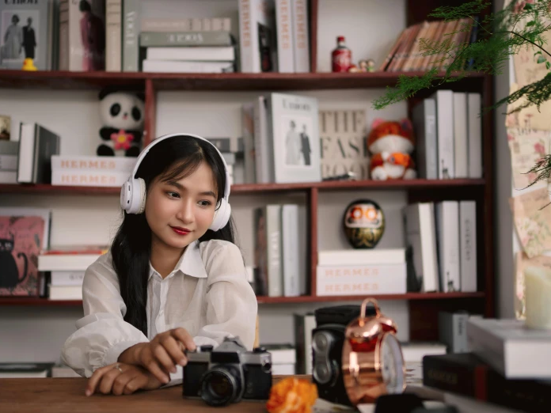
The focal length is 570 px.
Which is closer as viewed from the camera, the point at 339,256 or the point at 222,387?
the point at 222,387

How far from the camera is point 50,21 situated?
2.16 meters

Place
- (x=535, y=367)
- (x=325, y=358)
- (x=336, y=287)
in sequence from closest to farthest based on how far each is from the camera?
(x=535, y=367)
(x=325, y=358)
(x=336, y=287)

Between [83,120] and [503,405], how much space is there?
6.63 feet

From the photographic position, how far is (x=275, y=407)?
0.70m

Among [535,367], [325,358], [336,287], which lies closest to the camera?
[535,367]

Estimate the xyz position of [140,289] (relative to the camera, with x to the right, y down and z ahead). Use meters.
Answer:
(-0.30, 0.19, 1.28)

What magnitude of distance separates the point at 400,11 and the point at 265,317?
1377 millimetres

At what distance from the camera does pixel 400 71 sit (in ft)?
6.90

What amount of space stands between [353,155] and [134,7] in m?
1.00

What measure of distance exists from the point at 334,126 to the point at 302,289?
2.18ft

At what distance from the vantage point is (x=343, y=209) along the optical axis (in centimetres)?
232

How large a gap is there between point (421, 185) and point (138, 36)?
1176 mm

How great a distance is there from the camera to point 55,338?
221cm

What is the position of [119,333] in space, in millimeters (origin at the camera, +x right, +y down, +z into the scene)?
(-289, 235, 1050)

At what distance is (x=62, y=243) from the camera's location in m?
2.24

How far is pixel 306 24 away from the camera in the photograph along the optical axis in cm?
211

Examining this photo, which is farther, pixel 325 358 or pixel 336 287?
pixel 336 287

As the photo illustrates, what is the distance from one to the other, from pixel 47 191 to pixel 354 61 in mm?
1303

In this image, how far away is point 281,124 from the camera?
210 cm

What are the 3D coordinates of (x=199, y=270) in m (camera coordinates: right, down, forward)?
(-0.17, 0.15, 1.29)

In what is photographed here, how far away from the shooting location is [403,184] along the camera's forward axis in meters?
2.07
